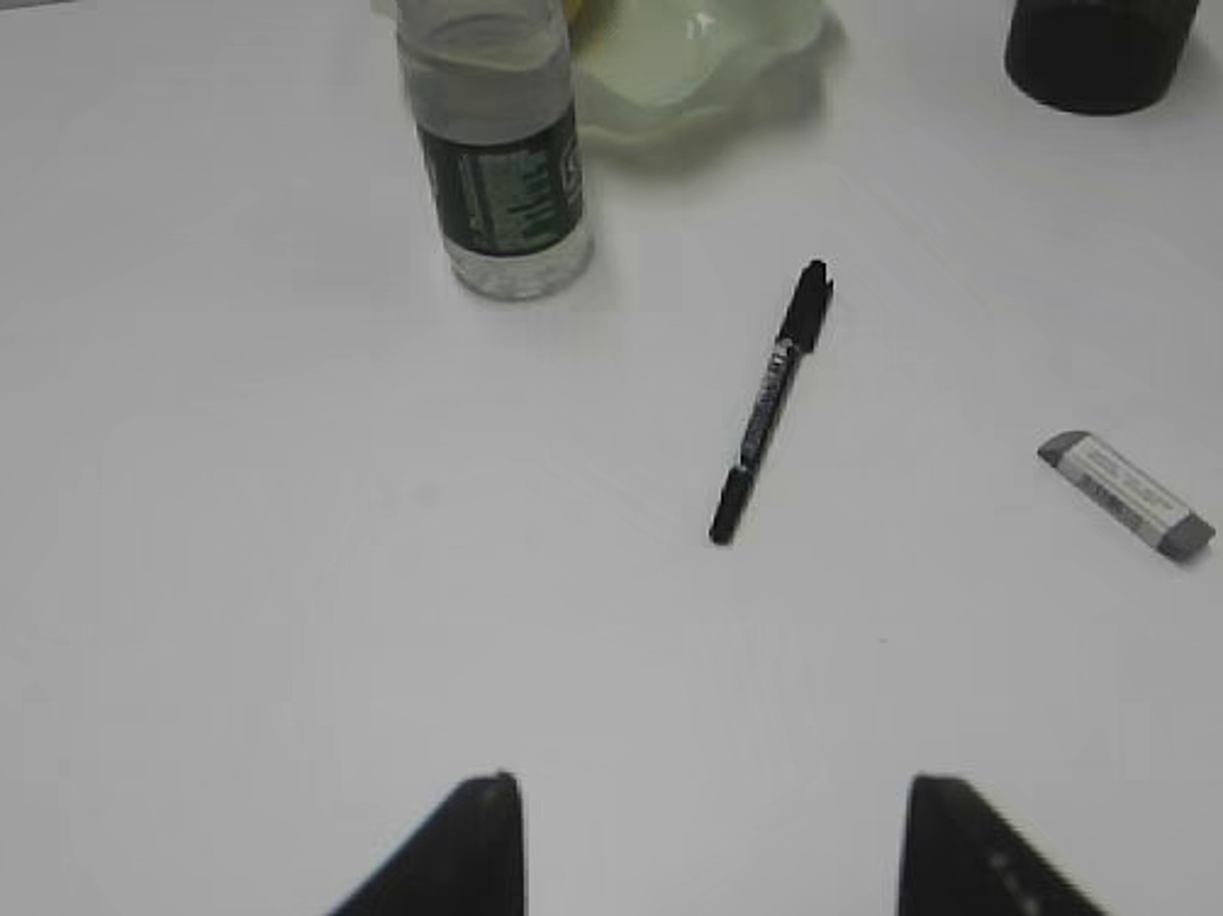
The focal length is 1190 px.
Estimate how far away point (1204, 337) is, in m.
0.471
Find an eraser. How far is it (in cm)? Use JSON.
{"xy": [1126, 490], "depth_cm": 41.8}
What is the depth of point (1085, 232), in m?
0.507
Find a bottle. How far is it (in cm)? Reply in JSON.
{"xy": [500, 169], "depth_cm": 43.4}
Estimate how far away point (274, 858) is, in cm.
35.7
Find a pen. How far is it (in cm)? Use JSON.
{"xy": [771, 398], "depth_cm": 44.7}
